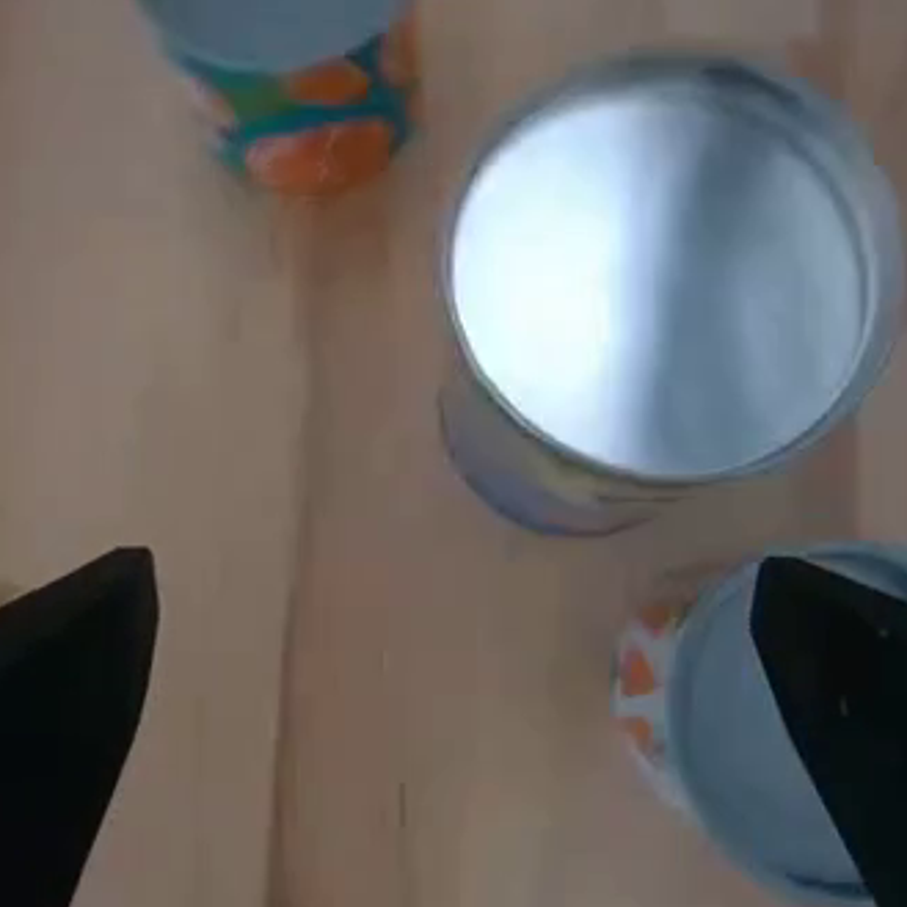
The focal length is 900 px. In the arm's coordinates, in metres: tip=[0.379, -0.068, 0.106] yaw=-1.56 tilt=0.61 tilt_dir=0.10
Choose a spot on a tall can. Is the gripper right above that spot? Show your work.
Tall can: pixel (665, 293)
Where the gripper would land: (464, 645)
Offset right in the image ≈ 0.028 m
Offset up in the image ≈ 0.045 m
Image right, in the arm's axes = (cos(yaw), sin(yaw)) = (cos(-1.56), sin(-1.56)) = (0.011, -1.000)
Image up, in the arm's axes = (-sin(yaw), cos(yaw)) = (1.000, 0.011)
Move = offset right × image right + offset up × image up = 0.028 × (0.011, -1.000) + 0.045 × (1.000, 0.011) = (0.045, -0.028) m
New position = tip + move = (0.379, -0.068) + (0.045, -0.028) = (0.424, -0.096) m
Length of the move = √(0.045² + (-0.028)²) = 0.053 m
Lined up (within 0.02 m)? 0.053 ≥ 0.02, so no
